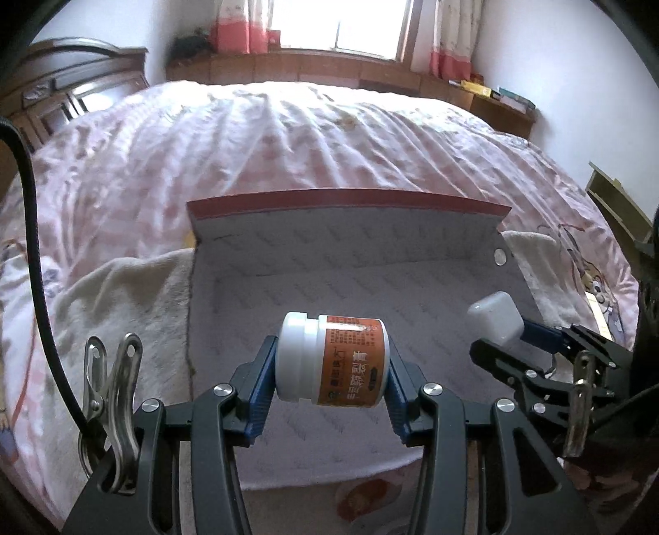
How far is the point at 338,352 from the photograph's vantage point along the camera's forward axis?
92 mm

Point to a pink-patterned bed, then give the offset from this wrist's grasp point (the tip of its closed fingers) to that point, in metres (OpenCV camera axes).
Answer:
(288, 136), offset (-0.065, -0.253, 0.215)

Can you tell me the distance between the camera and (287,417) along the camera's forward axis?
0.159 meters

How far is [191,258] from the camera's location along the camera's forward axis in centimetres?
21.7

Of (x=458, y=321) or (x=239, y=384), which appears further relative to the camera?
(x=458, y=321)

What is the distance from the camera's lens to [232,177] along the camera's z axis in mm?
298

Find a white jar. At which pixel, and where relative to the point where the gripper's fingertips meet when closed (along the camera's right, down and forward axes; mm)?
(333,362), offset (2, -3, -40)

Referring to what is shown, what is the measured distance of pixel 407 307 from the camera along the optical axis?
223mm

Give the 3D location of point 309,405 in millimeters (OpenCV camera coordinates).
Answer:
(-15, 93, 166)

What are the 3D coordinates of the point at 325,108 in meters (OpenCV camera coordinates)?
(-0.011, -0.350, 0.439)

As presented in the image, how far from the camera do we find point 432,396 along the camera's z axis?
0.072 m

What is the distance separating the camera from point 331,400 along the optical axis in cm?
9.2

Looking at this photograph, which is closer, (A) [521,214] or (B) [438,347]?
(B) [438,347]

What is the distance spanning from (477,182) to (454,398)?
0.431 meters

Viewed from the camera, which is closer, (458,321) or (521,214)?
(458,321)

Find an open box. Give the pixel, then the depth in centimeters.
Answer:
(412, 230), 21.0 centimeters

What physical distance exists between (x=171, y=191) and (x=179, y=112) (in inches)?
16.81

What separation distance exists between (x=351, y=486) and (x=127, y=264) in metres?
0.277

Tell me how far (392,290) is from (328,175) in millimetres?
178

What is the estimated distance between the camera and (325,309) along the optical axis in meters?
0.211
